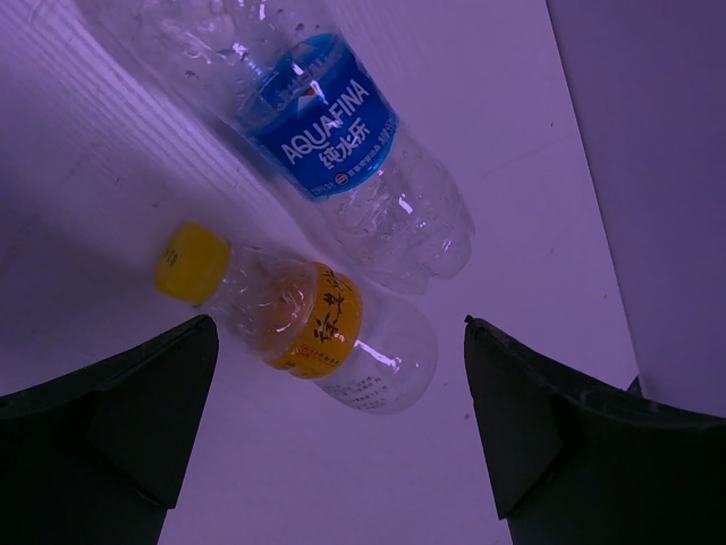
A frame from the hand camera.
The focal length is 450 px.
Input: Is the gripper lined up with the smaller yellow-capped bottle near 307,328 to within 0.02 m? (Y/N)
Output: N
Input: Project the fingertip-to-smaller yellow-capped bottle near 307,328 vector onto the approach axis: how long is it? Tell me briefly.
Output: 0.025 m ahead.
